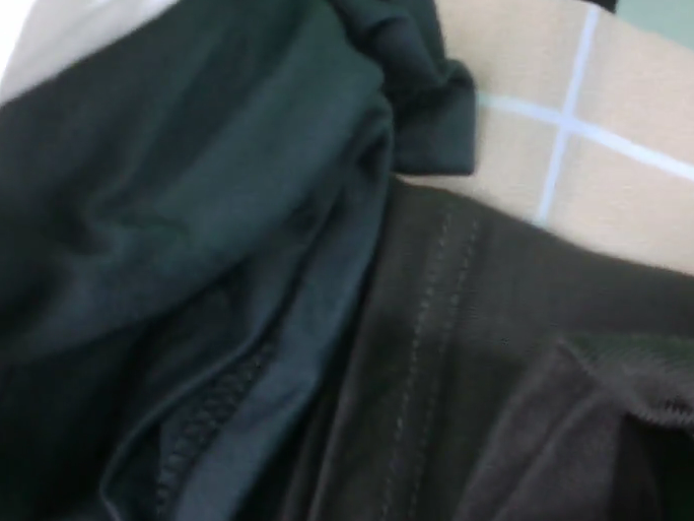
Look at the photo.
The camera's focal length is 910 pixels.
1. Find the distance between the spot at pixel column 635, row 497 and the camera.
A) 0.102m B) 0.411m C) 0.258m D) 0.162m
A) 0.102m
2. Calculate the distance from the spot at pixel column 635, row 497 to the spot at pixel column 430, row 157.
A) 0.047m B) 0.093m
B) 0.093m
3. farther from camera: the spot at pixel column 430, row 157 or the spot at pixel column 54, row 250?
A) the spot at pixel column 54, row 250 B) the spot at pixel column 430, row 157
B) the spot at pixel column 430, row 157
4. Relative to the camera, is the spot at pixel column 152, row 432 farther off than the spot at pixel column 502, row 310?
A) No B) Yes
A) No
